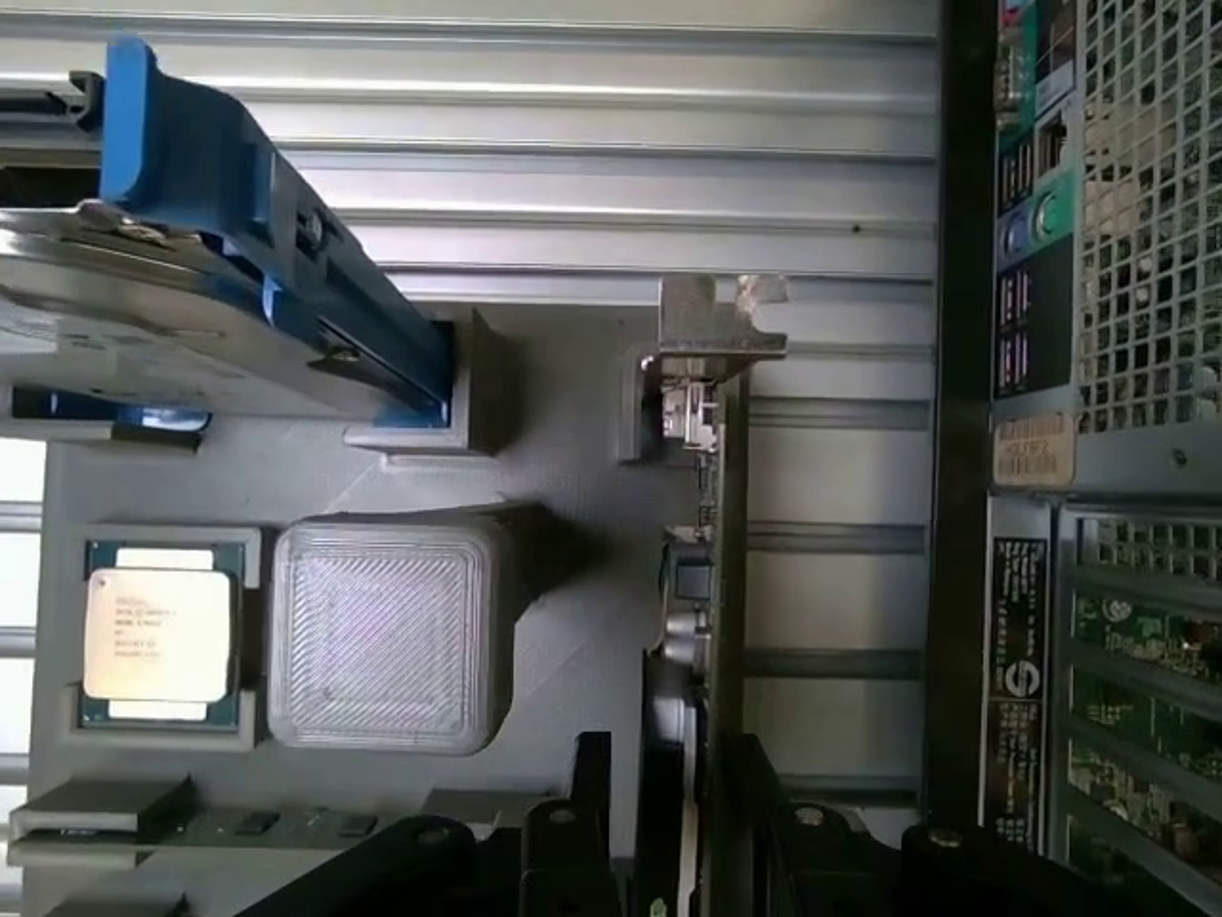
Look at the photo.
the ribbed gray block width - 29 millimetres.
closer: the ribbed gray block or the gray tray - The ribbed gray block.
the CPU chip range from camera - 213 millimetres.
